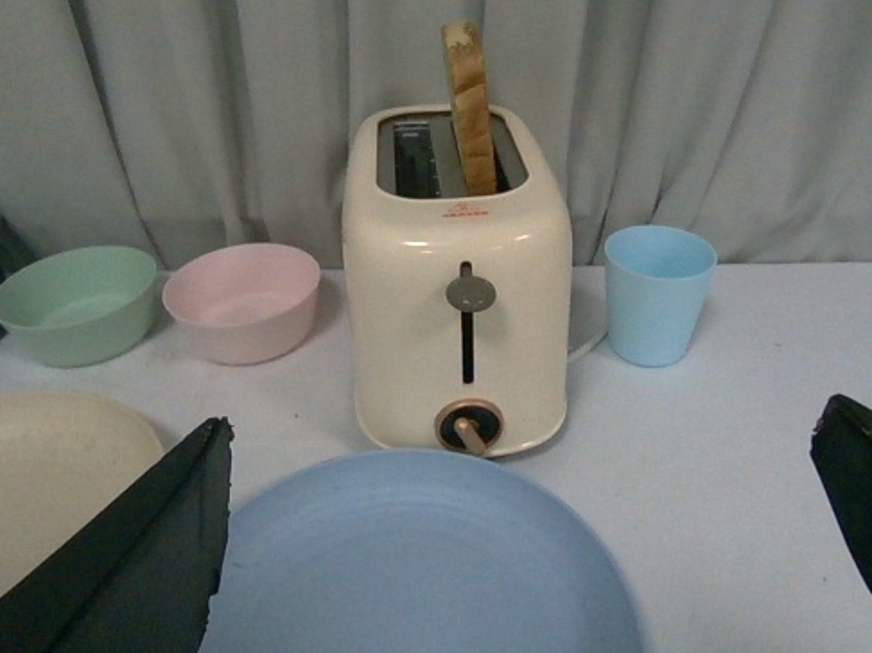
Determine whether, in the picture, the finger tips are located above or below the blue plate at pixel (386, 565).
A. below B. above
B. above
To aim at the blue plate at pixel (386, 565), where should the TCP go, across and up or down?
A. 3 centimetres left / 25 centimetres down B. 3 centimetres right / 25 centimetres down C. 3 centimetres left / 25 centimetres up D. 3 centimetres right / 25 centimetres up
A. 3 centimetres left / 25 centimetres down
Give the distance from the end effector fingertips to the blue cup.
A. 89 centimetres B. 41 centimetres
B. 41 centimetres
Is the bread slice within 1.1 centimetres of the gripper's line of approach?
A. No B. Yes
A. No
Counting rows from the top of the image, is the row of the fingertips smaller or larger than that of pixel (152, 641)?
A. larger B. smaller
B. smaller
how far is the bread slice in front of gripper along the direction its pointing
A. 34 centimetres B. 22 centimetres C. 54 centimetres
A. 34 centimetres
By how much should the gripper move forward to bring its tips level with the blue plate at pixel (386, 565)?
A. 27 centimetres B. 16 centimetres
B. 16 centimetres
